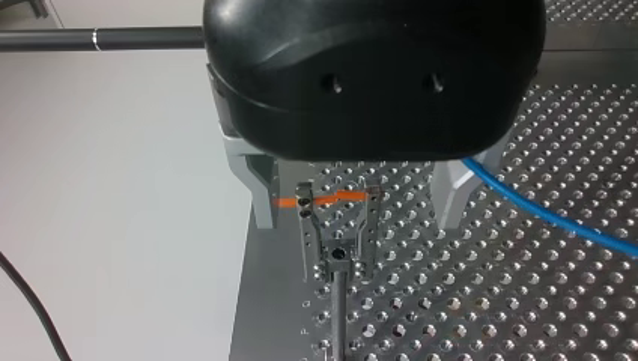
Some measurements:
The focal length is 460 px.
- the point at 405,241 z distance from camera: 35.7 cm.
- 3D distance between the point at 324,330 and the point at 405,241: 9.6 cm.
- closer to viewer the point at 604,112 vs the point at 29,173: The point at 604,112.
- the point at 562,322 camera distance: 30.9 cm.
- the point at 599,51 to the point at 605,212 dist: 24.9 cm.
